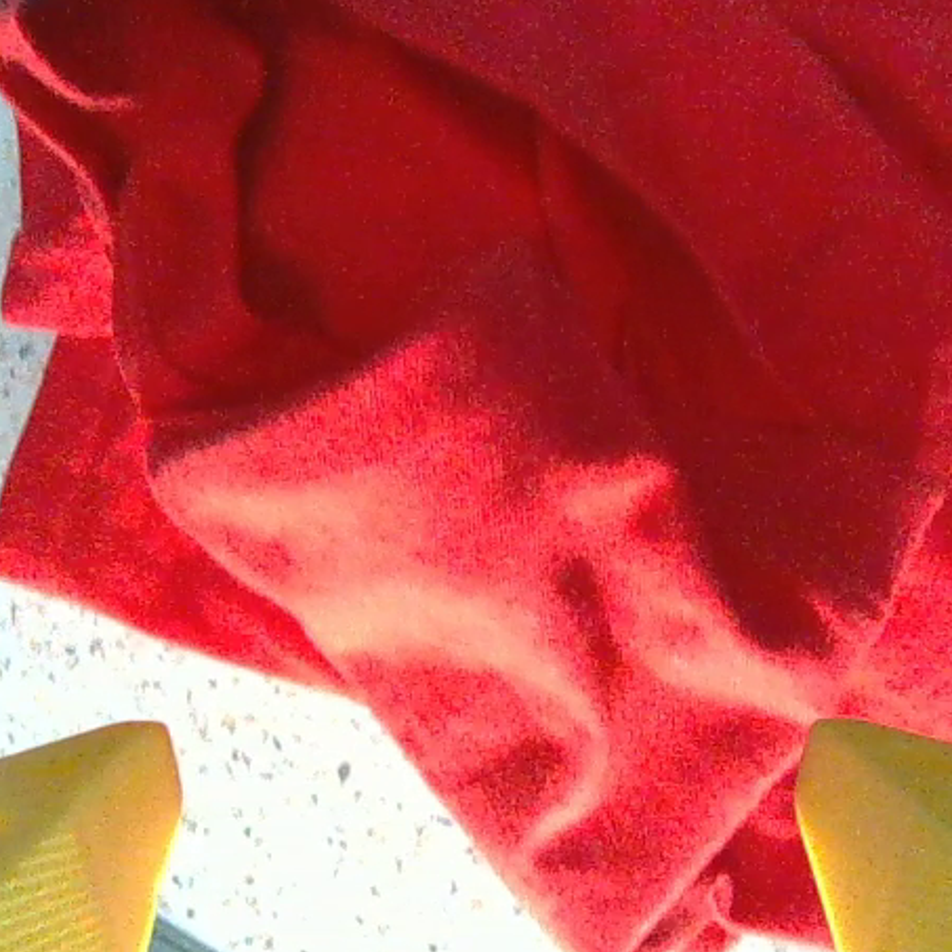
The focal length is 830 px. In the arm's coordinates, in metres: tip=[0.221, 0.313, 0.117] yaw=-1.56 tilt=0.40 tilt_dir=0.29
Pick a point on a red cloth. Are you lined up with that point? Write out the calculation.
Red cloth: pixel (595, 364)
Spot straight below the gripper: (512, 668)
Offset right in the image: about 0.012 m
Offset up in the image: about 0.046 m
Image right, in the arm's axes = (cos(yaw), sin(yaw)) = (cos(-1.56), sin(-1.56)) = (0.011, -1.000)
Image up, in the arm's axes = (-sin(yaw), cos(yaw)) = (1.000, 0.011)
Move = offset right * image right + offset up * image up = 0.012 * (0.011, -1.000) + 0.046 * (1.000, 0.011) = (0.046, -0.011) m
New position = tip + move = (0.221, 0.313) + (0.046, -0.011) = (0.267, 0.302) m
Length of the move = sqrt(0.046^2 + (-0.011)^2) = 0.047 m
Lined up (within 0.02 m)? 0.047 >= 0.02, so no
